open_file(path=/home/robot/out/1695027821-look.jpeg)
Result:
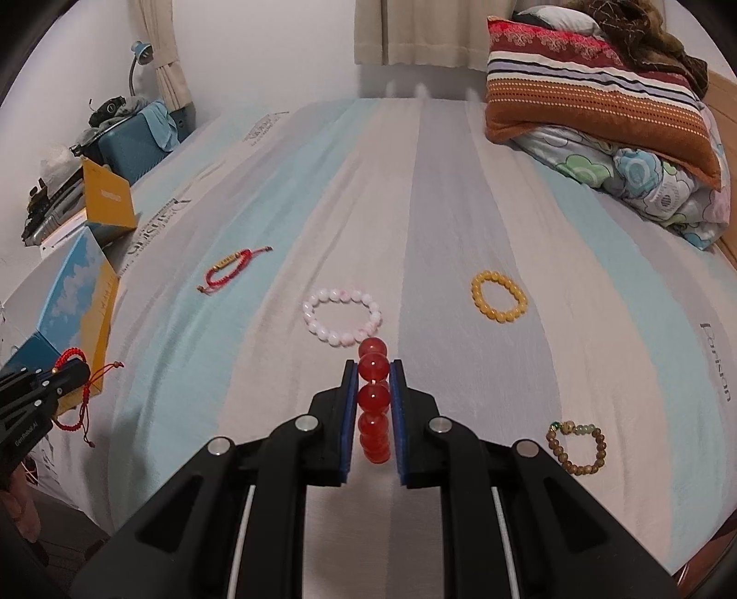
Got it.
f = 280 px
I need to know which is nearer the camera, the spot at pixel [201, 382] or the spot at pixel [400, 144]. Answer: the spot at pixel [201, 382]
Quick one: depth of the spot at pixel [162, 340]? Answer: 25.5 centimeters
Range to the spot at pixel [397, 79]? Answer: 85.1 centimeters
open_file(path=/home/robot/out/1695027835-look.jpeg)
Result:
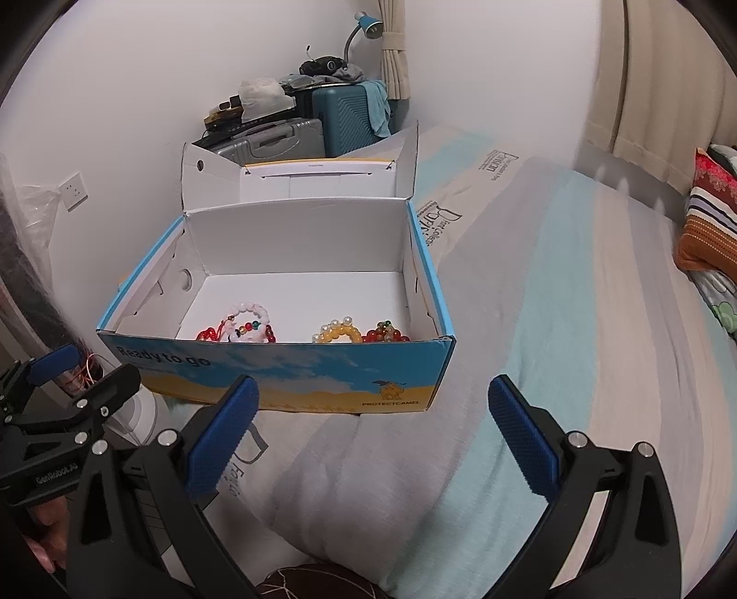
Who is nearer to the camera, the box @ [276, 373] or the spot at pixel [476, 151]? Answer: the box @ [276, 373]
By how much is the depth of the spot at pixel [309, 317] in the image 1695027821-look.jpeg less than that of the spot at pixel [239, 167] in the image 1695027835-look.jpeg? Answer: 25.7 centimeters
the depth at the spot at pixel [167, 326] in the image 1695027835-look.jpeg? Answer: 30.8 centimeters
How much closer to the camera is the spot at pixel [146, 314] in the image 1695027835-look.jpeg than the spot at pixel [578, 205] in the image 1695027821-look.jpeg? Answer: 18.9 centimeters
